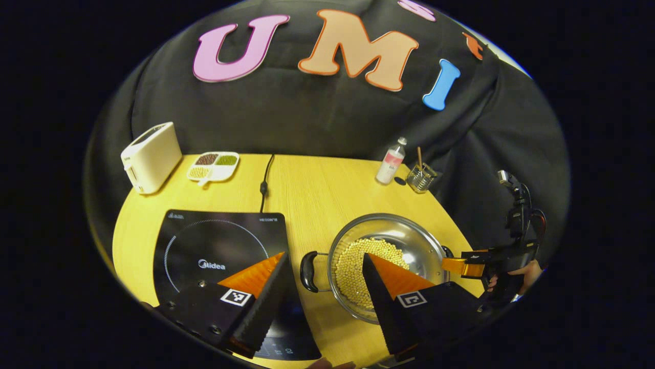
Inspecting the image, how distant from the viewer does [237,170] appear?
1.460 ft

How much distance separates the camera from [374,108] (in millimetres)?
486

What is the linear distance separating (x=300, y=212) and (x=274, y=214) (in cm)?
9.0

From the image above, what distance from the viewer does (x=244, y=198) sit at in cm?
37.1

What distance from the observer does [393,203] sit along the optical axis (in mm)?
484

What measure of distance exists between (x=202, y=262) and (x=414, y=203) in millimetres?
598

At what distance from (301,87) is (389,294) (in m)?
0.529

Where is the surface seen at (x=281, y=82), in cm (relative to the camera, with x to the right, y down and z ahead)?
(-13.4, -34.3, 36.9)

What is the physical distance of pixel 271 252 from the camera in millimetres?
239

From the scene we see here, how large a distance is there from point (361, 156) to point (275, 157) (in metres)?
0.335

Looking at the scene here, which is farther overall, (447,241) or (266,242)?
(447,241)

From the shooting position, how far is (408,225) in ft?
0.982

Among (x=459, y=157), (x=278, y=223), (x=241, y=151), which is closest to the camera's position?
(x=278, y=223)

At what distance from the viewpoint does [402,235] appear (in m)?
0.305

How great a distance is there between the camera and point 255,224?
27.3cm

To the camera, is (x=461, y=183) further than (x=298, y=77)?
Yes

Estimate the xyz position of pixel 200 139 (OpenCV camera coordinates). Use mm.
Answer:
(-444, -191, 420)

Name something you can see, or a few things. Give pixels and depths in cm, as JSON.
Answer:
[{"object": "induction cooktop", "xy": [219, 246], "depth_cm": 21.3}]
